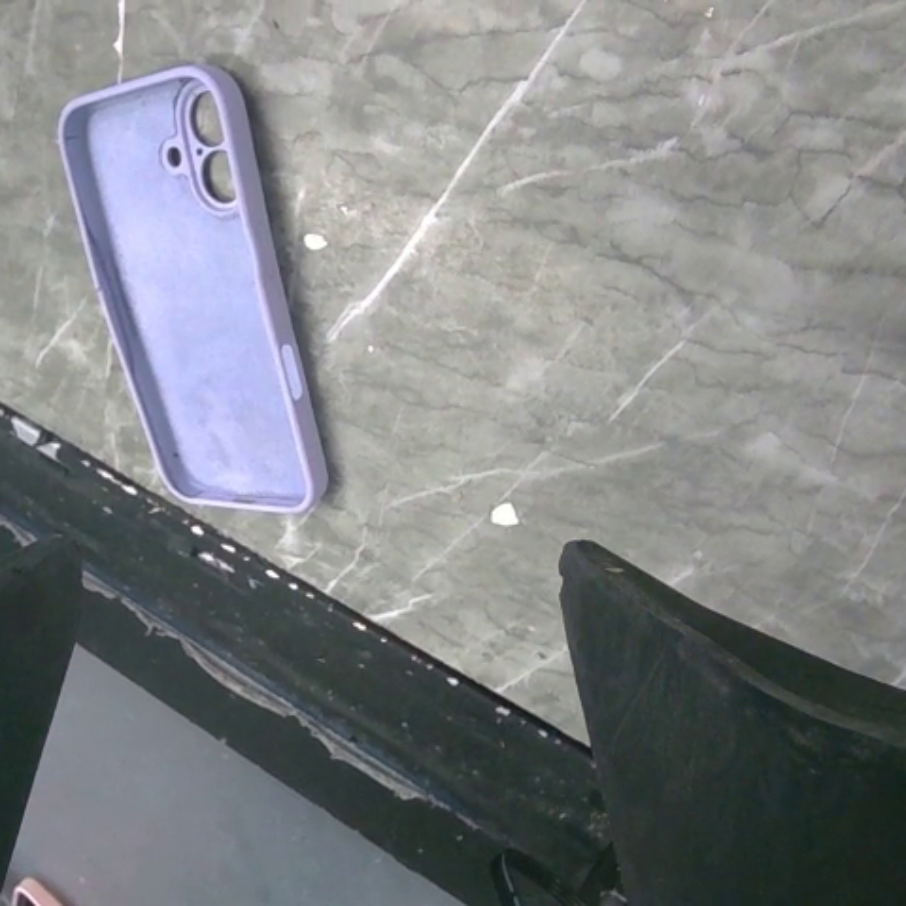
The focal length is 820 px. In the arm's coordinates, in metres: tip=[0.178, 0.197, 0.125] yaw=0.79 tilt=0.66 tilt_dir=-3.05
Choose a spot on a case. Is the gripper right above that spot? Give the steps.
Case: pixel (176, 240)
Spot straight below the gripper: (538, 358)
Gap right in the image ≈ -0.130 m
Gap up in the image ≈ 0.022 m
Image right, in the arm's axes = (cos(yaw), sin(yaw)) = (cos(0.79), sin(0.79)) = (0.704, 0.710)
Image up, in the arm's axes = (-sin(yaw), cos(yaw)) = (-0.710, 0.704)
Move = gap right * image right + gap up * image up = -0.130 * (0.704, 0.710) + 0.022 * (-0.710, 0.704) = (-0.107, -0.077) m
Goal = tip + move = (0.178, 0.197) + (-0.107, -0.077) = (0.071, 0.120) m
Distance to move = sqrt((-0.107)^2 + (-0.077)^2) = 0.132 m
Lined up (within 0.02 m)? 0.132 >= 0.02, so no
